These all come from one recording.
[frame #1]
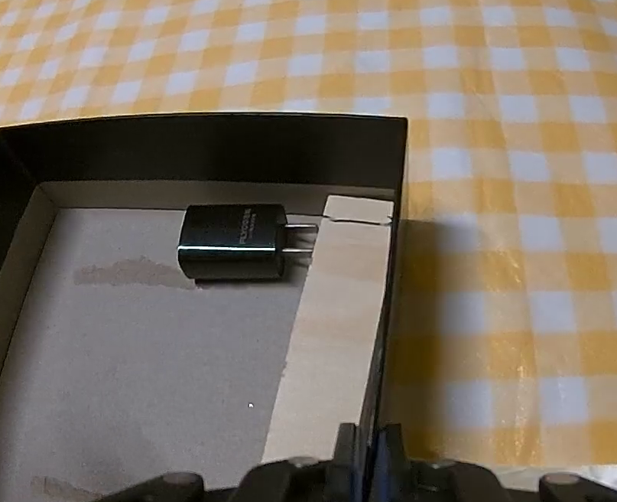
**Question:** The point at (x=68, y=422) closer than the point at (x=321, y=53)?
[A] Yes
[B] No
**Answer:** A

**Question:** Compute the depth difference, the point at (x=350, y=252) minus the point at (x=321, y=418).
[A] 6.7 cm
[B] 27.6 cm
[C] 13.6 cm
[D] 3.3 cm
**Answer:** D

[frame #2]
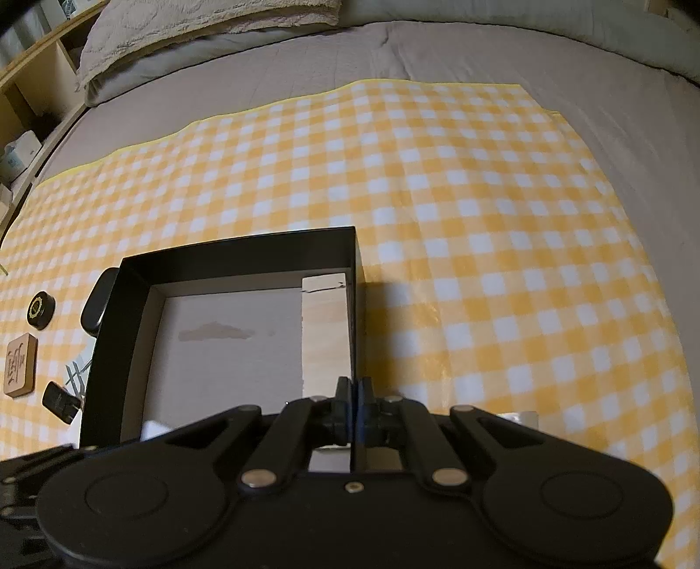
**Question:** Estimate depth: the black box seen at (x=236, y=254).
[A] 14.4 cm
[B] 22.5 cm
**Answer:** B

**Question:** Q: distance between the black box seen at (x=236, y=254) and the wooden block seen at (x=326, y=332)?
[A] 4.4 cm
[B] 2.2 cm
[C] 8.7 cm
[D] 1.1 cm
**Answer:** C

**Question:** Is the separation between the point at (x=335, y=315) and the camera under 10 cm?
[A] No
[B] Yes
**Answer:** A

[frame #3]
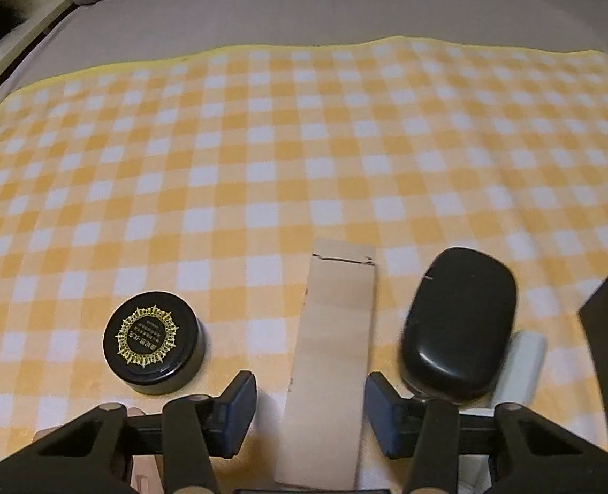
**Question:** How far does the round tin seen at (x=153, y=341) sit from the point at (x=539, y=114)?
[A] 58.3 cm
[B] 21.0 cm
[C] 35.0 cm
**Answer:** C

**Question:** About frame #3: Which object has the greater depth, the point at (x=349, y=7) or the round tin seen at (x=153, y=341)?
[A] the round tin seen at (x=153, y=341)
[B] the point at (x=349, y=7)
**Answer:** B

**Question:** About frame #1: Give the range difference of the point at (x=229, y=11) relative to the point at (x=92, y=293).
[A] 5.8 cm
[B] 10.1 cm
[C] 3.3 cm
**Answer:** B

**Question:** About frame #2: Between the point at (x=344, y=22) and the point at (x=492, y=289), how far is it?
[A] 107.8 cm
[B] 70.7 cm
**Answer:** B

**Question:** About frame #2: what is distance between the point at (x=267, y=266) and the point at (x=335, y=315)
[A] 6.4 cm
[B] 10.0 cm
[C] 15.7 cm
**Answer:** A

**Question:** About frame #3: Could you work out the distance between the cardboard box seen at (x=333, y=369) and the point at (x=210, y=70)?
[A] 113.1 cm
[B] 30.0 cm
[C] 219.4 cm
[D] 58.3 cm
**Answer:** B

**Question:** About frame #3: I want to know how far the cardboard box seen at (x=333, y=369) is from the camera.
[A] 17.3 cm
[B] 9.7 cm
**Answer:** A

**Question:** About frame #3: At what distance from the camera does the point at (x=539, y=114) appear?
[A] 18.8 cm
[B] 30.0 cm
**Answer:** B

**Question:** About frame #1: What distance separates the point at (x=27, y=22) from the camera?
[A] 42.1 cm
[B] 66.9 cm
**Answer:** A

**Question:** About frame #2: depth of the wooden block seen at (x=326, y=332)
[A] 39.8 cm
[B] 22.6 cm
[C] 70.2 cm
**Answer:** B

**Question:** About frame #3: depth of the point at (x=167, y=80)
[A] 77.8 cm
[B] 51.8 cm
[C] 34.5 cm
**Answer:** C

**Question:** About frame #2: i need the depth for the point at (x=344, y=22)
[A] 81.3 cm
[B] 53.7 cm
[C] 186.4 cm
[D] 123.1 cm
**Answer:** B

